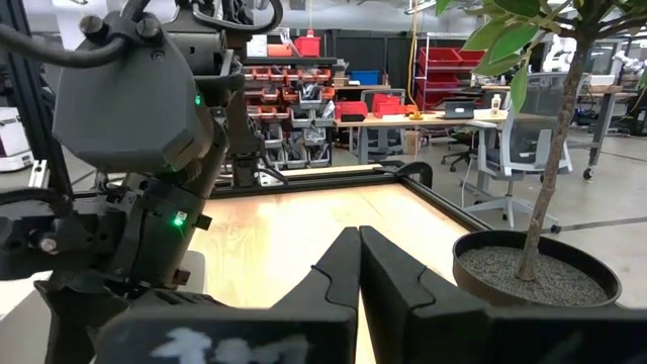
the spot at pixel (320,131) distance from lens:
233cm.
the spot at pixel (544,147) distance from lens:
216cm.
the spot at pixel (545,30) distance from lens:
20cm.
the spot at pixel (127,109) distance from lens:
16cm.
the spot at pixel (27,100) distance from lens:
57cm.
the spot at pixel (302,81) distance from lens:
222cm.
